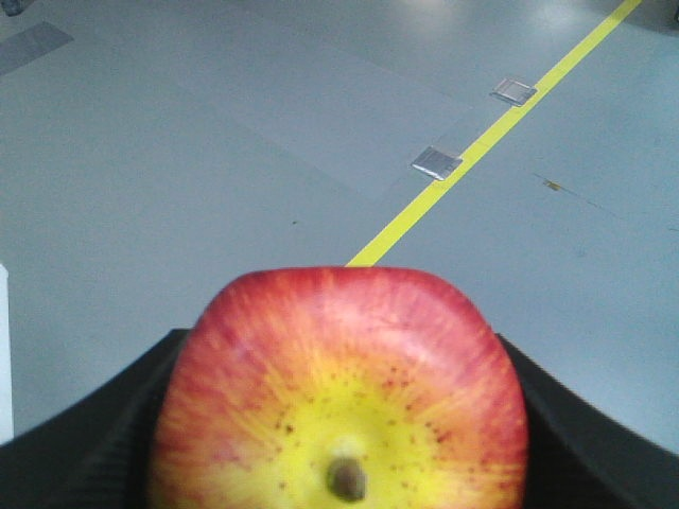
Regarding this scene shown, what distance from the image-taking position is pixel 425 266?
1350 millimetres

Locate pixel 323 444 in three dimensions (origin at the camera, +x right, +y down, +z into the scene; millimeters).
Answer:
(-3, 34, 85)

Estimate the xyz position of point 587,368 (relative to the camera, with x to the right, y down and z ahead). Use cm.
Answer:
(54.1, 28.6, 115.5)

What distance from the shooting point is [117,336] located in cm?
126.7

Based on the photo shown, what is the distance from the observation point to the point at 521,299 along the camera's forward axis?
127.5 centimetres

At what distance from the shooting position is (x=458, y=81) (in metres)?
1.845

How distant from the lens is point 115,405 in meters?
0.085

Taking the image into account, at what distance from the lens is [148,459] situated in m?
0.086

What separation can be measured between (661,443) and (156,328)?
43.97 inches

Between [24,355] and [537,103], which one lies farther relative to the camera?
[537,103]

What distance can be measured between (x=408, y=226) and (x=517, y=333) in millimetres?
401

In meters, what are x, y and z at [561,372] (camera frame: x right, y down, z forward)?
(0.482, 0.294, 1.147)

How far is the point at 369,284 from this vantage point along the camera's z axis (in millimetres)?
97

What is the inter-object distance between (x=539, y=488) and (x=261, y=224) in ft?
4.614

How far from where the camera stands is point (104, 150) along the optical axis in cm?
170.7

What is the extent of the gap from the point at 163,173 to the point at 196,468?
1.639 metres

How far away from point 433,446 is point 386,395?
11 millimetres

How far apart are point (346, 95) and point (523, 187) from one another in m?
0.687

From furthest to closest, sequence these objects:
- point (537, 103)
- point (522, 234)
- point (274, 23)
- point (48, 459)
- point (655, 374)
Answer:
1. point (274, 23)
2. point (537, 103)
3. point (522, 234)
4. point (655, 374)
5. point (48, 459)

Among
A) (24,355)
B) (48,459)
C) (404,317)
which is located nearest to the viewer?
(48,459)

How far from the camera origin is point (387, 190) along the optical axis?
60.26 inches

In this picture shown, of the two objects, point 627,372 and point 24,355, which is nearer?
point 627,372

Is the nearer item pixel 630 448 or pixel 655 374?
pixel 630 448
